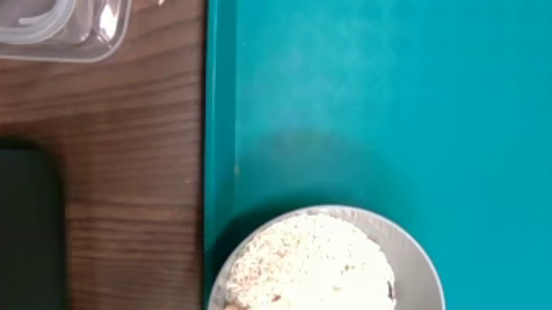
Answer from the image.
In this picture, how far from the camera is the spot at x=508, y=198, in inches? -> It's about 12.8 in away.
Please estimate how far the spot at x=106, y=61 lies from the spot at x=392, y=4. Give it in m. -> It comes to 0.159 m.
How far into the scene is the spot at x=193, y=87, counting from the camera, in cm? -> Around 29.2 cm.
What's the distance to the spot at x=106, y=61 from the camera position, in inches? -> Its depth is about 11.1 in.
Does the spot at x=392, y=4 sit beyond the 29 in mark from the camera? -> no
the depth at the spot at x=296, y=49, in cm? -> About 29.7 cm.
